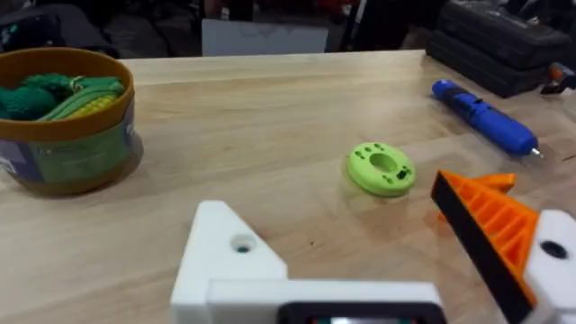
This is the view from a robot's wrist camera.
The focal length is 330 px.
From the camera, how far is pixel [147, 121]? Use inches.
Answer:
Somewhere near 17.4 in.
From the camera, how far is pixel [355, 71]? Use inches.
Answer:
Somewhere near 26.7 in.
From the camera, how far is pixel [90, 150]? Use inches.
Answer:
Somewhere near 11.8 in.
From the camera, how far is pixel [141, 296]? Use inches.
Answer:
Somewhere near 10.7 in.
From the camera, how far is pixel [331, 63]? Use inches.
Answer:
Somewhere near 27.1 in.
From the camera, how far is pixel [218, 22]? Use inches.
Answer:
Somewhere near 58.4 in.
